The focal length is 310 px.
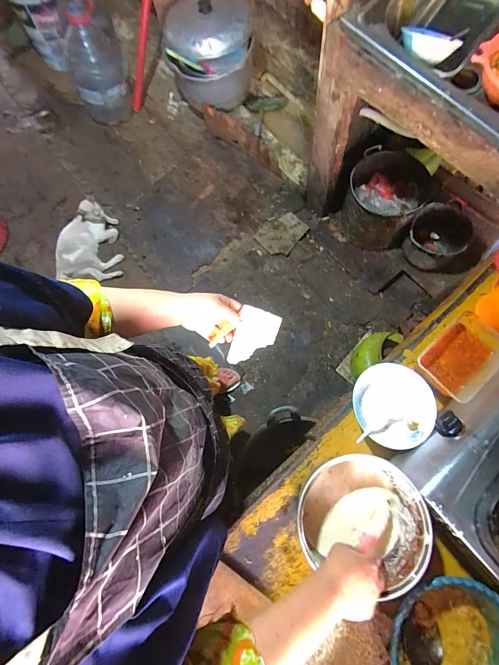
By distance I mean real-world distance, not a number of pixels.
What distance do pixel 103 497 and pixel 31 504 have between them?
0.048 m

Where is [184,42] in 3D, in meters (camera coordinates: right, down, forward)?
(-0.279, -1.250, 1.345)

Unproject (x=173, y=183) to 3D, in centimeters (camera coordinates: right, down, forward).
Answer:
(-37.7, -74.3, 155.7)

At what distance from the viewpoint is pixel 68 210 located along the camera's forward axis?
1.496 metres

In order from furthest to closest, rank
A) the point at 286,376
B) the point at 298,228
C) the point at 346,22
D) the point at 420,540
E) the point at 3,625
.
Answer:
the point at 298,228 → the point at 286,376 → the point at 346,22 → the point at 420,540 → the point at 3,625

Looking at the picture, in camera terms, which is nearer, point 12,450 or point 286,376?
point 12,450

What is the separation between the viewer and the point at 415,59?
2.732 ft

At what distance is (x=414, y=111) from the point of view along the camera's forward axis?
82.9 cm

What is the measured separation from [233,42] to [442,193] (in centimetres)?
121.3

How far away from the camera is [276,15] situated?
5.674 feet

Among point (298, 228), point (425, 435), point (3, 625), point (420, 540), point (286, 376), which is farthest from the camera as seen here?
point (298, 228)

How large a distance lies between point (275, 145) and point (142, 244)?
2.889ft

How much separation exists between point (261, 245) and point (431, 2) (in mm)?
928

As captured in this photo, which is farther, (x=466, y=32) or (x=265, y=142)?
(x=265, y=142)

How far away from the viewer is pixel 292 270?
1.493 m

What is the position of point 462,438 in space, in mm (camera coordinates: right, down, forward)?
(384, 191, 557)

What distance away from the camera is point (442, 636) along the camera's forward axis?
0.536m

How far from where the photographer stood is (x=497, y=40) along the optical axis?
2.691ft

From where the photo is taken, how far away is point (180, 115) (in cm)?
171.6

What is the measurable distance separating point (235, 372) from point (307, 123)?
4.810ft

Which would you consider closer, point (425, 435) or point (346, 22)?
point (425, 435)

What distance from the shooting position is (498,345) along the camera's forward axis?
639 mm

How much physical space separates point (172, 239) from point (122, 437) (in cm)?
130.0
